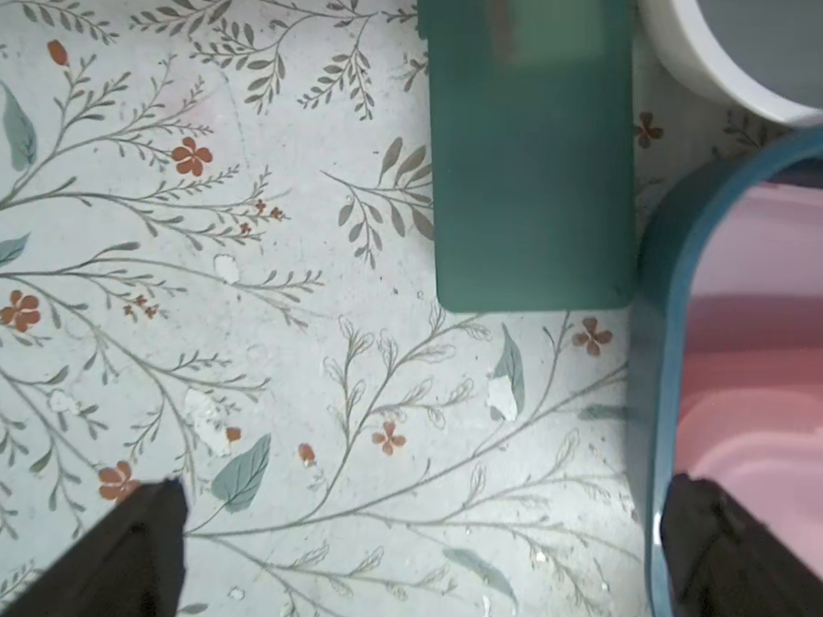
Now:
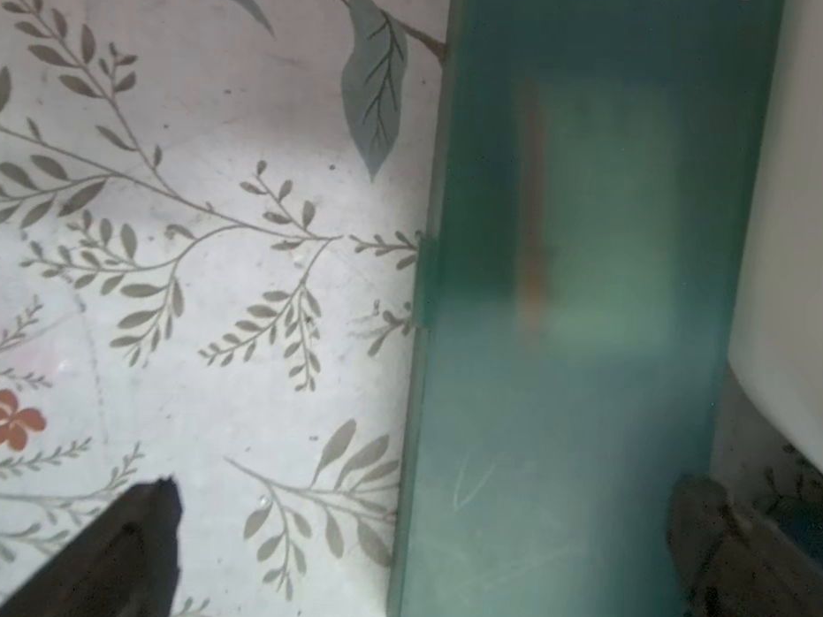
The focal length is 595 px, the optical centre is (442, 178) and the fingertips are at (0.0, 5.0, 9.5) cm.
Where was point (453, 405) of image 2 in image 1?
[454, 118]
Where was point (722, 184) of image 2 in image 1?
out of view
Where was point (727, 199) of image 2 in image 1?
out of view
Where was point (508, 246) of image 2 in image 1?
[479, 1]
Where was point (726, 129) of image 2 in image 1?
out of view
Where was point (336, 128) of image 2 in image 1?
out of view
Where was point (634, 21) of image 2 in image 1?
out of view
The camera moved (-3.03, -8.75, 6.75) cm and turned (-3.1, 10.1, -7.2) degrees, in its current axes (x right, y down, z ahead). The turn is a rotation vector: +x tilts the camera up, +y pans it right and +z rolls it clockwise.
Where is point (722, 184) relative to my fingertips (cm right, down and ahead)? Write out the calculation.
Match in image 1: out of view, so can't triangulate
Depth by eye: about 13.0 cm
Right of the camera = (x - centre x) * depth / focal length = (722 - 442) * 13.0 / 595 = 6.1 cm
Down from the camera = (y - centre y) * depth / focal length = (184 - 178) * 13.0 / 595 = 0.1 cm
Offset = (right, down, depth) - fingertips = (6.1, 0.1, 13.0) - (0.0, 5.0, 9.5) = (6.1, -4.9, 3.5) cm
Is that point where the fingertips would close? no
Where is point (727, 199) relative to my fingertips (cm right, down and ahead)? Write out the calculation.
Match in image 1: out of view, so can't triangulate
Depth by eye: about 13.1 cm
Right of the camera = (x - centre x) * depth / focal length = (727 - 442) * 13.1 / 595 = 6.3 cm
Down from the camera = (y - centre y) * depth / focal length = (199 - 178) * 13.1 / 595 = 0.5 cm
Offset = (right, down, depth) - fingertips = (6.3, 0.5, 13.1) - (0.0, 5.0, 9.5) = (6.3, -4.5, 3.6) cm
Is that point where the fingertips would close? no
